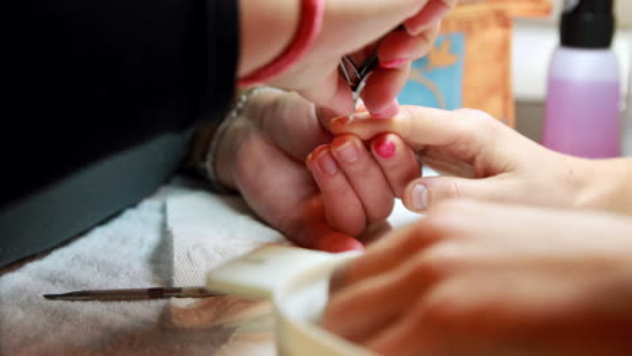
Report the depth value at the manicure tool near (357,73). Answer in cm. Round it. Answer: 54 centimeters
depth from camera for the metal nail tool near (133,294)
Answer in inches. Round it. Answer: 19 inches
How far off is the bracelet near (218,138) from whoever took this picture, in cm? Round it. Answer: 67 centimeters
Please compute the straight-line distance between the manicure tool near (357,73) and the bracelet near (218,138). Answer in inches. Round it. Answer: 6 inches
